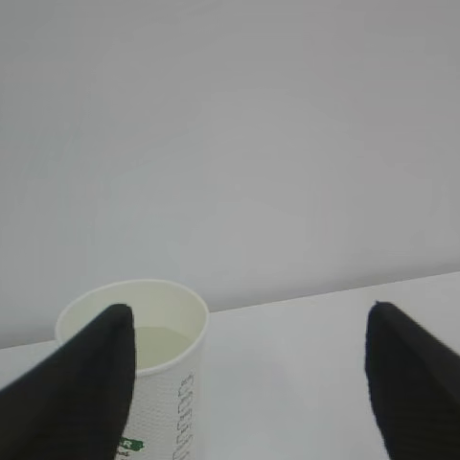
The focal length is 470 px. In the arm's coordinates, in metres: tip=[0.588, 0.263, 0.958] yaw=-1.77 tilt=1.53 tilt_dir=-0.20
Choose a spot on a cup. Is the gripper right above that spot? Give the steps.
Cup: pixel (175, 406)
Spot straight below the gripper: below the image
Gap right in the image ≈ -0.036 m
Gap up in the image ≈ 0.096 m
Image right, in the arm's axes = (cos(yaw), sin(yaw)) = (cos(-1.77), sin(-1.77)) = (-0.198, -0.980)
Image up, in the arm's axes = (-sin(yaw), cos(yaw)) = (0.980, -0.198)
Move = gap right * image right + gap up * image up = -0.036 * (-0.198, -0.980) + 0.096 * (0.980, -0.198) = (0.101, 0.016) m
New position = tip + move = (0.588, 0.263) + (0.101, 0.016) = (0.689, 0.279) m
Distance to move = sqrt(0.101^2 + 0.016^2) = 0.102 m
Lined up (within 0.02 m)? 0.102 >= 0.02, so no
